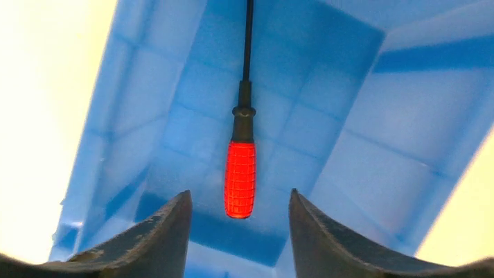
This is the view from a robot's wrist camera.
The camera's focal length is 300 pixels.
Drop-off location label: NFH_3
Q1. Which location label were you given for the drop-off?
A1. The drop-off location label is NFH_3.

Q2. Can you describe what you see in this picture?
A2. A screwdriver with a red and black handle lies in a blue container, with two dark gripper fingers at the bottom of the view.

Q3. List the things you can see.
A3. screwdriver, blue container, two gripper fingers

Q4. How far forward is the screwdriver at (240, 177), measured from the fingertips along where the gripper points? (Unit: centimetres) Leave out the unit.
A4. 4.7

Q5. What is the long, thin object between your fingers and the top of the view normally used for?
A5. It is used for turning screws.

Q6. Is the screwdriver at (240, 177) within 2 cm of the gripper's line of approach?
A6. No.

